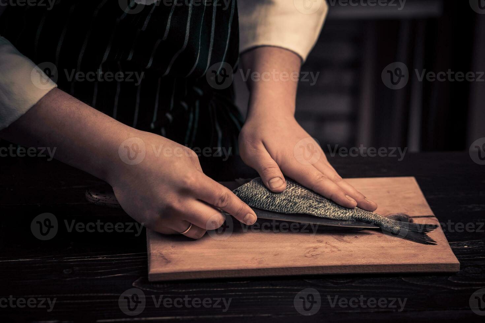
<question>Estimate, in the real 3D scene, the distance from the wooden cutting board near column 309, row 245 to the knife near column 299, row 218. (Unit: centimetres)</question>
<answer>3.5 centimetres.</answer>
<question>Roughly how long would you say the knife near column 299, row 218 is, in centimetres?</question>
<answer>30.7 centimetres.</answer>
<question>What is the longest measurement of the wooden cutting board near column 309, row 245, in centimetres?</question>
<answer>29.2 centimetres.</answer>
<question>Hey, how wide's the knife near column 299, row 218, in centimetres?</question>
<answer>3.3 centimetres.</answer>
<question>So how far away from us is the knife near column 299, row 218 in this picture, in centimetres?</question>
<answer>67.9 centimetres.</answer>
<question>What's the range from the camera to the wooden cutting board near column 309, row 245, in centimetres?</question>
<answer>65.6 centimetres.</answer>
